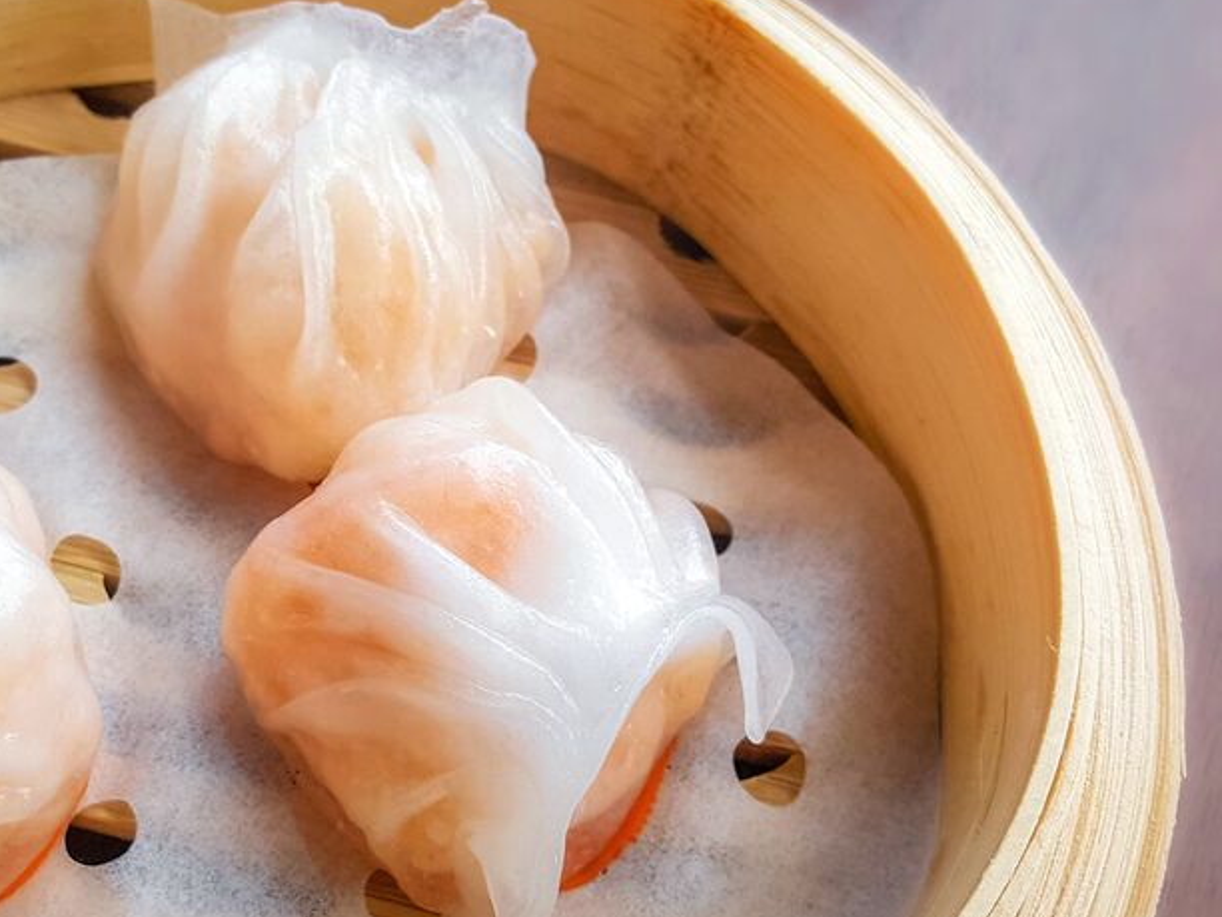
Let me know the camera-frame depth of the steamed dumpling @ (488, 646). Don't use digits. Twenty-two centimetres
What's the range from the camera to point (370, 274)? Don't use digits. Twenty-four centimetres
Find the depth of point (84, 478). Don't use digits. Twenty-five centimetres
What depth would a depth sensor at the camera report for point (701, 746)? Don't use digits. Twenty-four centimetres
